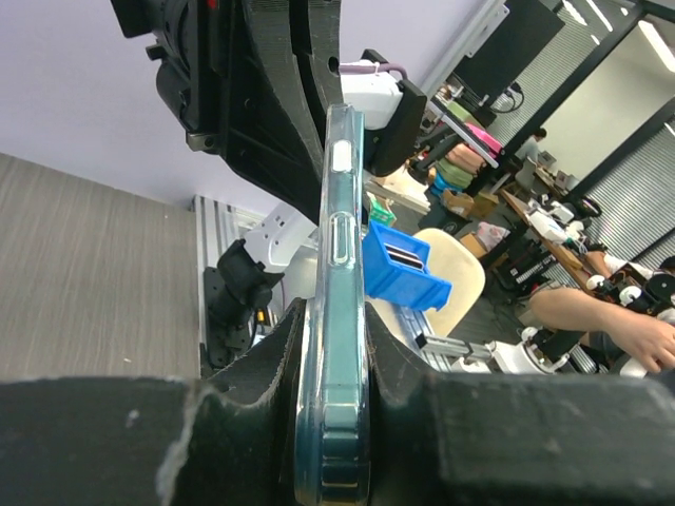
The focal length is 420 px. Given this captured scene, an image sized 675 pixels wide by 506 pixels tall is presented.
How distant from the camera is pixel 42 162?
2.199 feet

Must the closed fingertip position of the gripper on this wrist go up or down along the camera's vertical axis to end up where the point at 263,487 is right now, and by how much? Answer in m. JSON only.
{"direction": "down", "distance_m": 0.021}

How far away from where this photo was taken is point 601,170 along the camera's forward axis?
154.33 inches

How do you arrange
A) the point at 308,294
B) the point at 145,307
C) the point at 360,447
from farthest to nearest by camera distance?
the point at 308,294 > the point at 145,307 > the point at 360,447

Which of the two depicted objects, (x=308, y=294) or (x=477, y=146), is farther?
(x=477, y=146)

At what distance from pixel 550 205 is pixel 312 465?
3.409 metres

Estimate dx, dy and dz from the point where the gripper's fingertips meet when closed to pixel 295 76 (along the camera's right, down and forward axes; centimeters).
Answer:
(-1.7, -10.2, 4.4)

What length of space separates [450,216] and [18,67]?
3507 mm

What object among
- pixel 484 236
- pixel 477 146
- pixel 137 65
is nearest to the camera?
pixel 137 65

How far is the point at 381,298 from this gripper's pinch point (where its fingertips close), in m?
0.828

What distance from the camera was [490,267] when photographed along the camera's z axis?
369.0 cm

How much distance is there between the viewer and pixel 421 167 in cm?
149.0

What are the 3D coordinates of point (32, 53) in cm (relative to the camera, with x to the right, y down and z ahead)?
(-44.8, -29.6, 59.9)

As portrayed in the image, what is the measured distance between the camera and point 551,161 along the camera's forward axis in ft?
15.130

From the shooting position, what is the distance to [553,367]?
1006 mm

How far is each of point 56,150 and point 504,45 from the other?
884 millimetres

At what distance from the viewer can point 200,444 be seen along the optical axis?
4.2cm

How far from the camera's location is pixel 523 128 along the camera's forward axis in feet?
14.833

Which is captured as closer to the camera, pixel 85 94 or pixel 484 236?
pixel 85 94

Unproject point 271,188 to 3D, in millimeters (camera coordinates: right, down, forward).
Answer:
(-36, -36, 220)

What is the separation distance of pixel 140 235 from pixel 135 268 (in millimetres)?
78

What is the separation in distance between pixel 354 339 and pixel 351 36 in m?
0.723

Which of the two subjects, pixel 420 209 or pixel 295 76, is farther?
pixel 420 209

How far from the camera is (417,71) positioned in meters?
0.768

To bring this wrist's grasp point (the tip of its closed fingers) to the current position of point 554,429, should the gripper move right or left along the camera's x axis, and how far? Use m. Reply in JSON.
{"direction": "right", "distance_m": 0.020}

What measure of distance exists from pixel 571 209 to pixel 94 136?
3825 mm

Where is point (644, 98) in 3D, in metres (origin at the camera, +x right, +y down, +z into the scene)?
(2.971, -1.521, 3.968)
